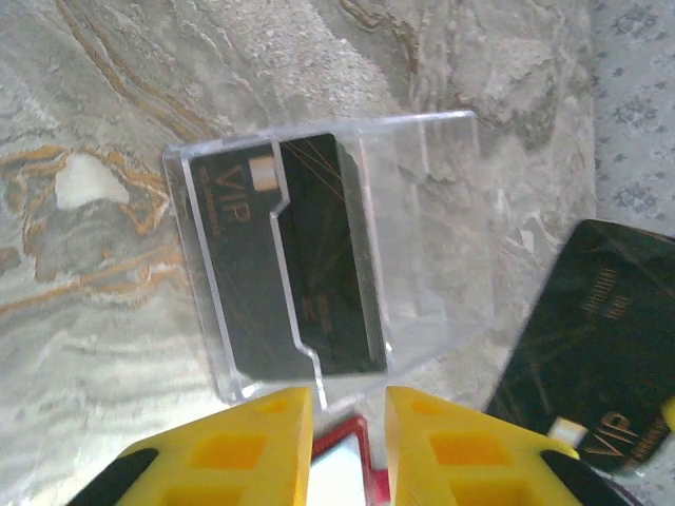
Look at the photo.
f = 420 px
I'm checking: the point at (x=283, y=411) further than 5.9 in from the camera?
no
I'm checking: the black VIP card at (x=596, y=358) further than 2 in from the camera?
yes
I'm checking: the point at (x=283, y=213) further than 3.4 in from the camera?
yes
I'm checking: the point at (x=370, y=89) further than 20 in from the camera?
no
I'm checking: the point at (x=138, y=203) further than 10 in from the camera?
no
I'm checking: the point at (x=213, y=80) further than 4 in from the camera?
yes
